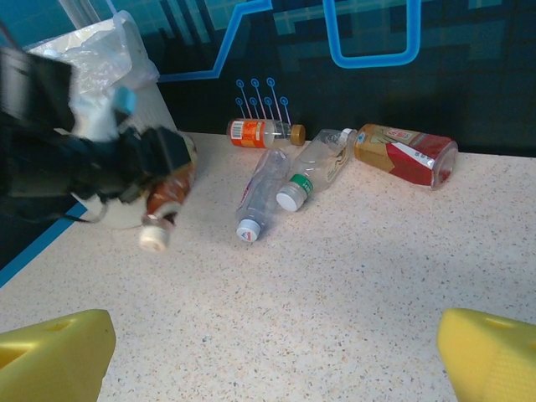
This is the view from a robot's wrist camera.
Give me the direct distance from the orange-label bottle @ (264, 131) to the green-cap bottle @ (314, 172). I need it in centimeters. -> 17.7cm.
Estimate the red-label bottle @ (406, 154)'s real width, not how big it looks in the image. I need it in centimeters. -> 7.0cm.
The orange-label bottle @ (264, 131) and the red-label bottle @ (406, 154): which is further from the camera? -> The orange-label bottle.
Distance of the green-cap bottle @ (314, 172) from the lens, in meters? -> 0.517m.
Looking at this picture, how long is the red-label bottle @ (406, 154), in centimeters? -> 14.8cm.
